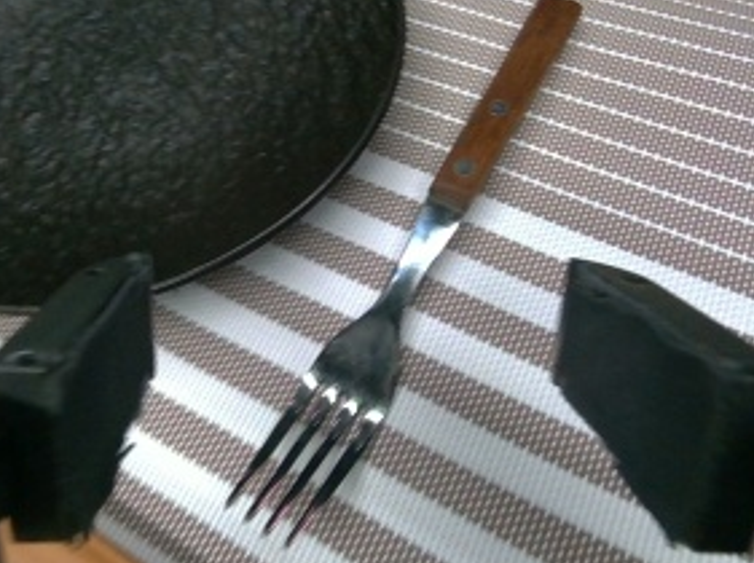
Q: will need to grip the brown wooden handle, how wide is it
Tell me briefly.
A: Around 1.5cm, I'd say.
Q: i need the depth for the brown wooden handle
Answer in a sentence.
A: It's 18.6cm away.
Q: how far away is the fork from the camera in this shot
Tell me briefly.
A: Approximately 16.2cm.
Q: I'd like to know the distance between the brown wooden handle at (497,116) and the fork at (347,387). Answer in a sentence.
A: It's about 9.8cm.
